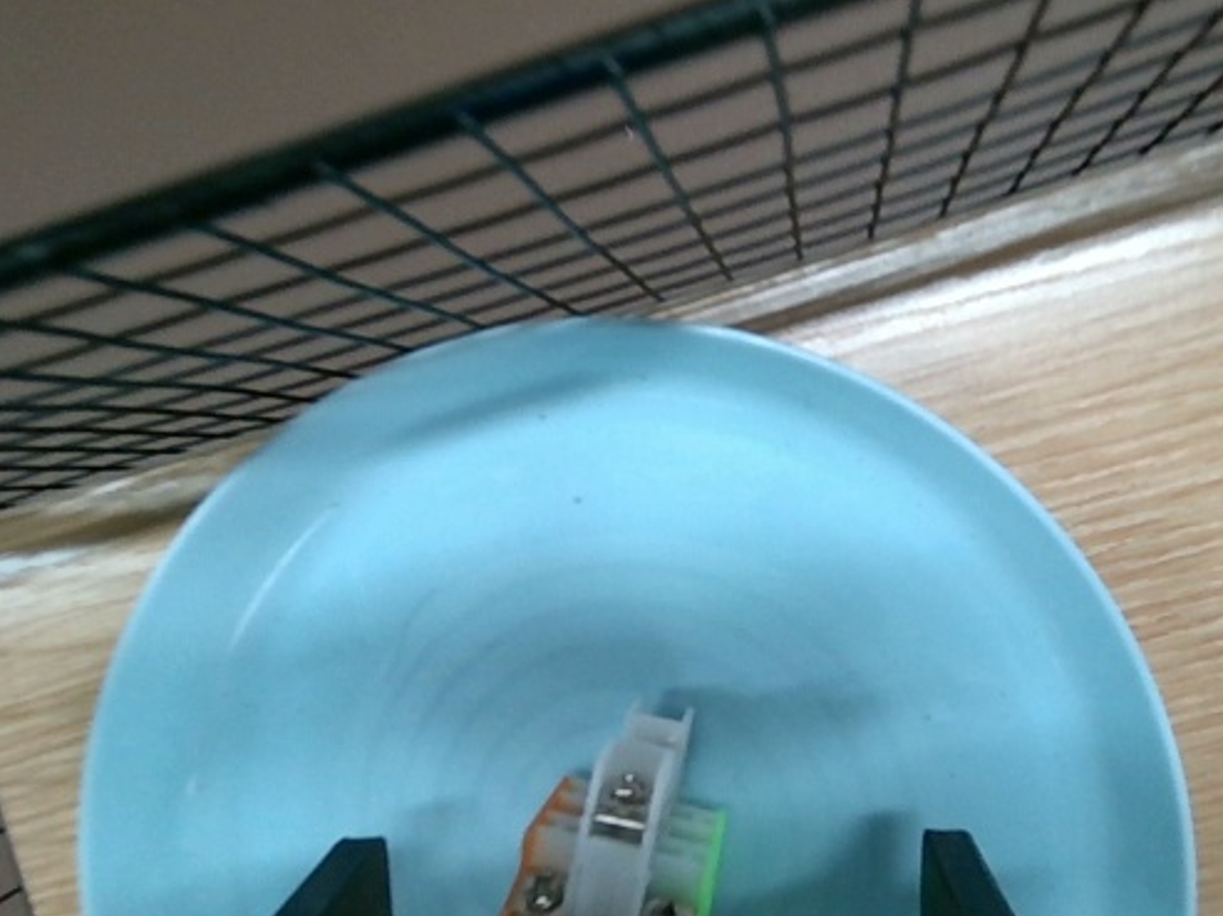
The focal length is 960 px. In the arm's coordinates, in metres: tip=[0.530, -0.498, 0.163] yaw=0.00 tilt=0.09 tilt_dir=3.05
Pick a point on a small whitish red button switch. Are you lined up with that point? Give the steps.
Small whitish red button switch: at (609, 897)
Spot straight below the gripper: (659, 861)
Gap right in the image ≈ -0.005 m
Gap up in the image ≈ 0.002 m
Image right, in the arm's axes = (cos(yaw), sin(yaw)) = (cos(0.00), sin(0.00)) = (1.000, 0.000)
Image up, in the arm's axes = (-sin(yaw), cos(yaw)) = (0.000, 1.000)
Move = gap right × image right + gap up × image up = -0.005 × (1.000, 0.000) + 0.002 × (0.000, 1.000) = (-0.005, 0.002) m
Goal = tip + move = (0.530, -0.498) + (-0.005, 0.002) = (0.525, -0.496) m
Length of the move = √((-0.005)² + 0.002²) = 0.005 m
Lined up (within 0.02 m)? 0.005 < 0.02, so yes
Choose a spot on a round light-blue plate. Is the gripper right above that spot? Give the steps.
Round light-blue plate: at (666, 564)
Spot straight below the gripper: (659, 861)
Gap right in the image ≈ -0.001 m
Gap up in the image ≈ 0.048 m
Image right, in the arm's axes = (cos(yaw), sin(yaw)) = (cos(0.00), sin(0.00)) = (1.000, 0.000)
Image up, in the arm's axes = (-sin(yaw), cos(yaw)) = (0.000, 1.000)
Move = gap right × image right + gap up × image up = -0.001 × (1.000, 0.000) + 0.048 × (0.000, 1.000) = (-0.001, 0.048) m
Goal = tip + move = (0.530, -0.498) + (-0.001, 0.048) = (0.529, -0.450) m
Length of the move = √((-0.001)² + 0.048²) = 0.048 m
Lined up (within 0.02 m)? 0.048 ≥ 0.02, so no
